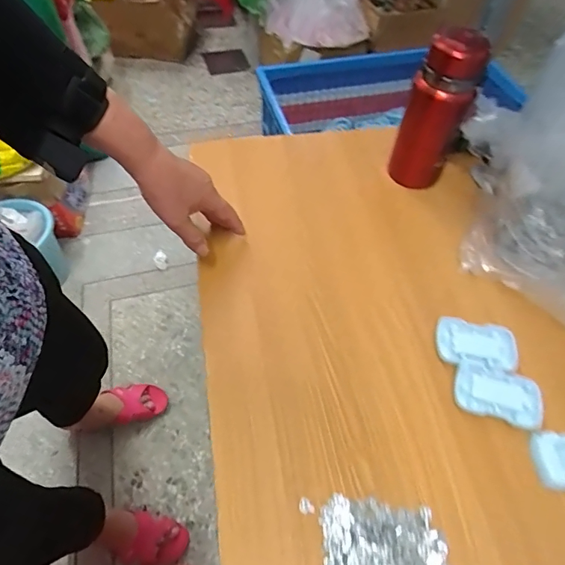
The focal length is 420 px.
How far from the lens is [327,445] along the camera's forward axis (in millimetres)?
431

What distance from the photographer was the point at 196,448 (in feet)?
3.770

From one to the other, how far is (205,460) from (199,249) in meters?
0.819

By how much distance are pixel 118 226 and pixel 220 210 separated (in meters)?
1.276

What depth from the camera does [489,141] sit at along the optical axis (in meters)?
0.617

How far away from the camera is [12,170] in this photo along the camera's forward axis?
1.276 m

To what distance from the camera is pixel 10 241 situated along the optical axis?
0.445 m

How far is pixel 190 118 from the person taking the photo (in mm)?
2088

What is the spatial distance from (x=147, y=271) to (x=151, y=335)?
25.3cm

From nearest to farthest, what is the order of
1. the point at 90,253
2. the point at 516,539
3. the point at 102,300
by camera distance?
the point at 516,539 < the point at 102,300 < the point at 90,253

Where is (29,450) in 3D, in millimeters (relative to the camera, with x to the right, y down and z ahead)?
(-671, 445, 1116)

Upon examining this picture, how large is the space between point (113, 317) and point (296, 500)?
1101 millimetres

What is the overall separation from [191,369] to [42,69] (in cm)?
101.9

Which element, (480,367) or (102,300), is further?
(102,300)

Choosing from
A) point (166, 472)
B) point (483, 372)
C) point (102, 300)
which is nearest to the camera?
point (483, 372)

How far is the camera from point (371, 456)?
16.86 inches

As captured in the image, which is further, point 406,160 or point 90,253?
point 90,253

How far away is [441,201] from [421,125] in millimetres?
115

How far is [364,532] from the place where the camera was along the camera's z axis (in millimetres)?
385

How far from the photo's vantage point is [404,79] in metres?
1.734

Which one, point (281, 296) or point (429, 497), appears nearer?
point (429, 497)

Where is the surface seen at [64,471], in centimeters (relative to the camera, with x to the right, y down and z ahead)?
(-57.6, 49.9, 111.2)

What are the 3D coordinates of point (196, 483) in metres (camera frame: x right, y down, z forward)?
(-0.223, 0.525, 1.096)
